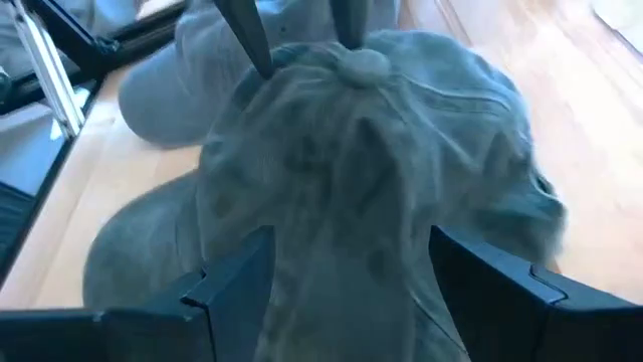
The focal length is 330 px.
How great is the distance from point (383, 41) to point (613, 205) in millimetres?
135

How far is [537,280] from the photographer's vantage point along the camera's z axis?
2.65 inches

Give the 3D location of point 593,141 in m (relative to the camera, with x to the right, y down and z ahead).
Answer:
(0.144, -0.022, 0.172)

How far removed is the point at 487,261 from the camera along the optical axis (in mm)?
76

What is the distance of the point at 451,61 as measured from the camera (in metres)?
0.150

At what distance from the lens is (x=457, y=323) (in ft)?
0.290

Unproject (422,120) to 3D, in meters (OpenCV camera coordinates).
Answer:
(0.040, -0.026, 0.135)

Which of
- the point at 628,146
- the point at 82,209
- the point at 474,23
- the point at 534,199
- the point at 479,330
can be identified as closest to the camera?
the point at 479,330

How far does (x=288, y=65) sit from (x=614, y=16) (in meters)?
0.218

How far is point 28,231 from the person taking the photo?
11.98 inches

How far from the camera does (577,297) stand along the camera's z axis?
0.061m

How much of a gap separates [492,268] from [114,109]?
0.432 meters

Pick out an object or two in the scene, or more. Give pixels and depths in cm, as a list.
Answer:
- top button (363, 65): 14.1 cm

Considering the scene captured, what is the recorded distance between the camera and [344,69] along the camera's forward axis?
142 millimetres

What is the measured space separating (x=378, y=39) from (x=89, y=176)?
31.3 centimetres

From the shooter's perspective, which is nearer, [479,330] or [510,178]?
[479,330]

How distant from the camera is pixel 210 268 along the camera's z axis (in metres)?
0.071

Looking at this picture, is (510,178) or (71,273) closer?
(510,178)
